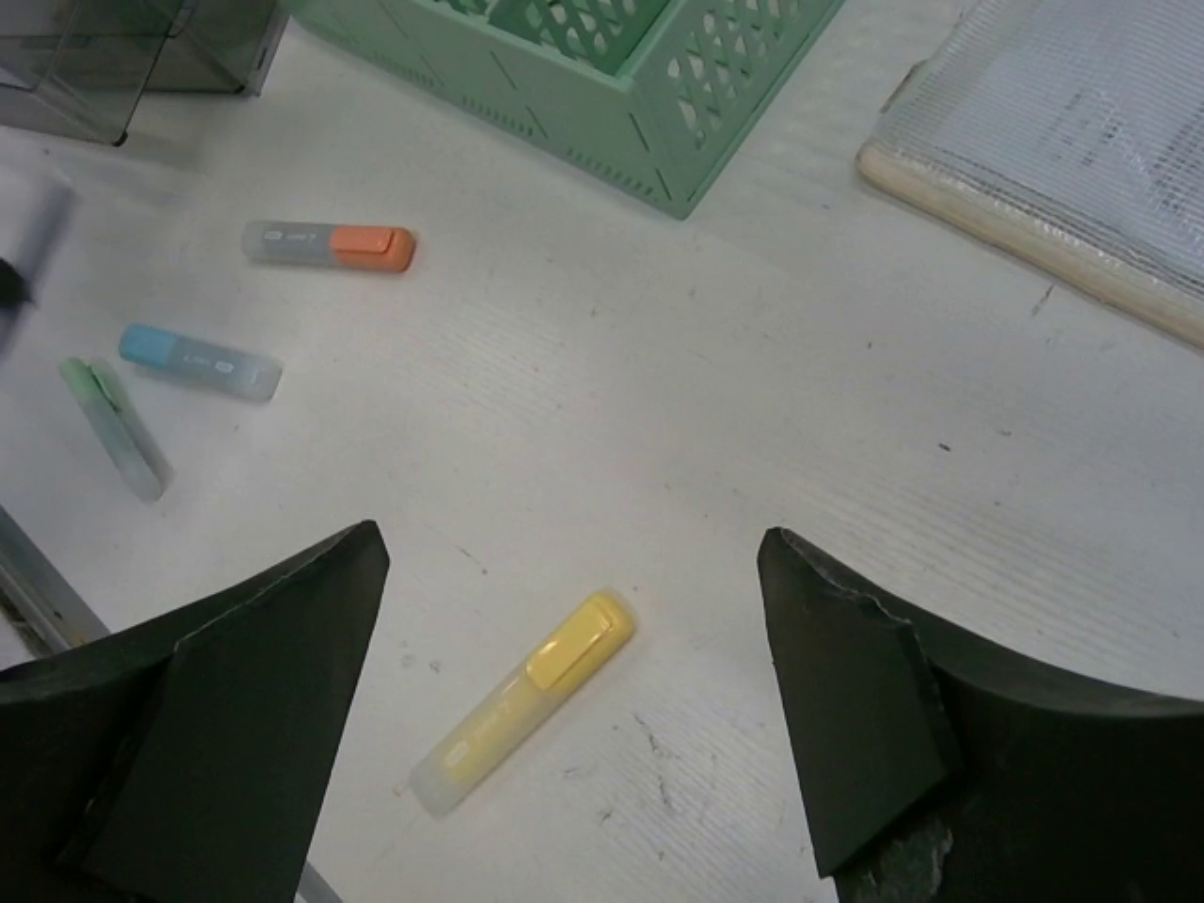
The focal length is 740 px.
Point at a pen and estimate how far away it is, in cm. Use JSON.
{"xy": [95, 386], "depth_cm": 44.4}
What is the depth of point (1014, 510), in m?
0.270
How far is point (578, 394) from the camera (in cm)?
34.5
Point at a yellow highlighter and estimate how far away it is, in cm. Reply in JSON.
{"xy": [591, 634], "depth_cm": 29.9}
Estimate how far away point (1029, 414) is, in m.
0.276
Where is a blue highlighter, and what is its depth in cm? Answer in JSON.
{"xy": [232, 371], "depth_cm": 40.9}
